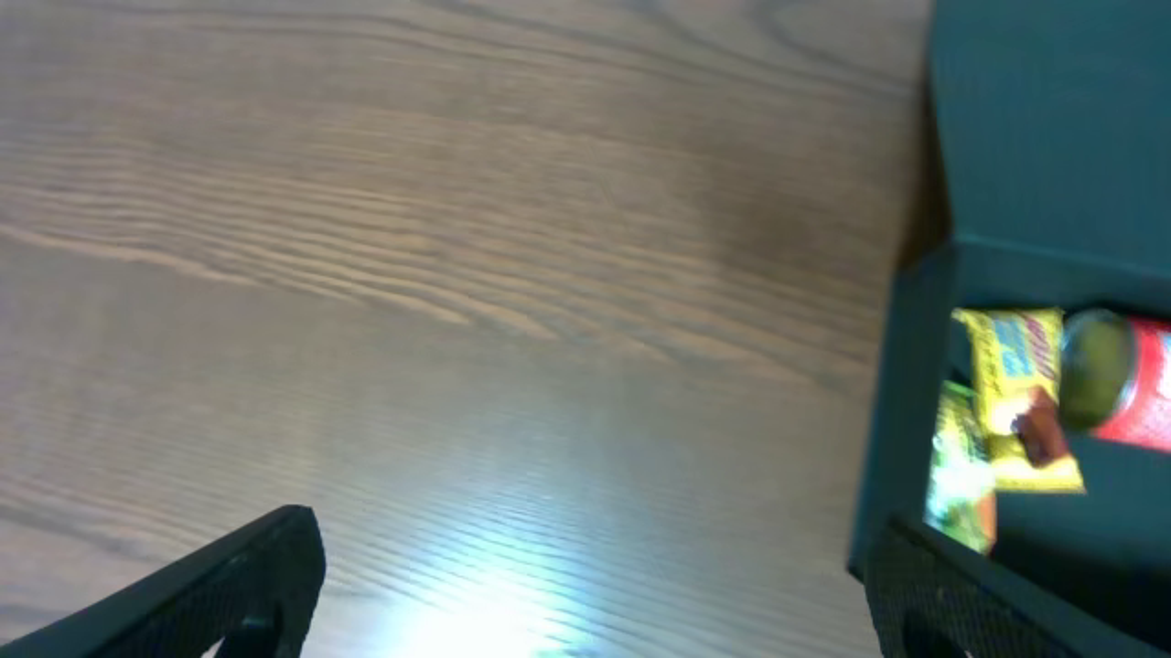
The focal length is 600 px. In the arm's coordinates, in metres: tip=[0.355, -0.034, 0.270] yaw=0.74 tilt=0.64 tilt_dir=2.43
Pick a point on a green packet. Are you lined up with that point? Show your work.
Green packet: pixel (961, 485)
Spot straight below the gripper: (626, 464)
Offset right in the picture ≈ 0.179 m
Offset up in the picture ≈ -0.007 m
Picture right, in the arm's axes = (cos(yaw), sin(yaw)) = (cos(0.74), sin(0.74)) = (0.738, 0.674)
Picture up, in the arm's axes = (-sin(yaw), cos(yaw)) = (-0.674, 0.738)
Move = offset right · picture right + offset up · picture up = 0.179 · (0.738, 0.674) + (-0.007) · (-0.674, 0.738) = (0.137, 0.115) m
New position = tip + move = (0.355, -0.034) + (0.137, 0.115) = (0.492, 0.081) m
Length of the move = √(0.137² + 0.115²) = 0.179 m
Lined up (within 0.02 m)? 0.179 ≥ 0.02, so no
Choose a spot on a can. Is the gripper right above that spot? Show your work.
Can: pixel (1117, 348)
Spot straight below the gripper: (626, 464)
Offset right in the picture ≈ 0.249 m
Offset up in the picture ≈ 0.062 m
Picture right, in the arm's axes = (cos(yaw), sin(yaw)) = (cos(0.74), sin(0.74)) = (0.738, 0.674)
Picture up, in the arm's axes = (-sin(yaw), cos(yaw)) = (-0.674, 0.738)
Move = offset right · picture right + offset up · picture up = 0.249 · (0.738, 0.674) + 0.062 · (-0.674, 0.738) = (0.142, 0.214) m
New position = tip + move = (0.355, -0.034) + (0.142, 0.214) = (0.497, 0.180) m
Length of the move = √(0.142² + 0.214²) = 0.257 m
Lined up (within 0.02 m)? 0.257 ≥ 0.02, so no
